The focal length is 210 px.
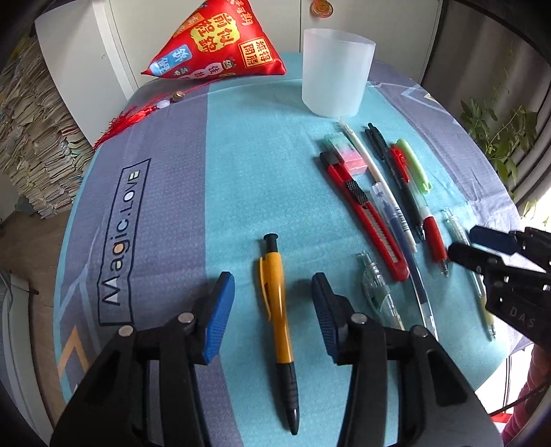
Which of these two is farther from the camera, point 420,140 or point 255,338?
point 420,140

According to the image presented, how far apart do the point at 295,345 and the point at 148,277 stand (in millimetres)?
109

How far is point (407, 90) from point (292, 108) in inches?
9.56

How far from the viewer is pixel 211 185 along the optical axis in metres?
0.165

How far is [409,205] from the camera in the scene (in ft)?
0.486

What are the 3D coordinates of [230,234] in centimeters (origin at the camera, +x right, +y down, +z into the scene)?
(-3.2, 0.7, 14.4)

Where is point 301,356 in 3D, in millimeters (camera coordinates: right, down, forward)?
(15, 77, 106)

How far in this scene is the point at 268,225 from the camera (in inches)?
5.79

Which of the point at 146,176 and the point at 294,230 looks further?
the point at 146,176

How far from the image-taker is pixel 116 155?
0.195m

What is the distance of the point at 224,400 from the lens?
9.1cm

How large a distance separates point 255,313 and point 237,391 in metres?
0.053

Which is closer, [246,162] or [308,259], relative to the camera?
[308,259]

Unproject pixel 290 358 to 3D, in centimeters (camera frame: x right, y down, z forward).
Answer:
(0.8, 7.6, 10.2)

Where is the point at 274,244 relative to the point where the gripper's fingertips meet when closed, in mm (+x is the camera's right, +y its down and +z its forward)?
(-1, -22, 5)

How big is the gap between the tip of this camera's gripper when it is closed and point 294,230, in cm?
3.6

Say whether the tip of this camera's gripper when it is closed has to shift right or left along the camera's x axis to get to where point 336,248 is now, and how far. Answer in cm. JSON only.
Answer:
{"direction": "right", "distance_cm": 4.1}

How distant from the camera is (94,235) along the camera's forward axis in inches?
5.65

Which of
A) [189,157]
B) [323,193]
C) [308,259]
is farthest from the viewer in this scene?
[189,157]

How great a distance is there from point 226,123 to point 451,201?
249mm

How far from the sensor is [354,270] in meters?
0.130

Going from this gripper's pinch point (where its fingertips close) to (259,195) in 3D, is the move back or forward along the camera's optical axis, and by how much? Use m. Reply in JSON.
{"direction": "forward", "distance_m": 0.029}

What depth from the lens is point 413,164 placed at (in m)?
0.165

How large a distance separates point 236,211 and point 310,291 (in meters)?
0.077

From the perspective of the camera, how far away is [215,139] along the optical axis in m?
0.195

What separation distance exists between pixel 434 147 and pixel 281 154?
192mm

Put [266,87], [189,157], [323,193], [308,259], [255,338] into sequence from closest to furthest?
[255,338] < [308,259] < [323,193] < [189,157] < [266,87]
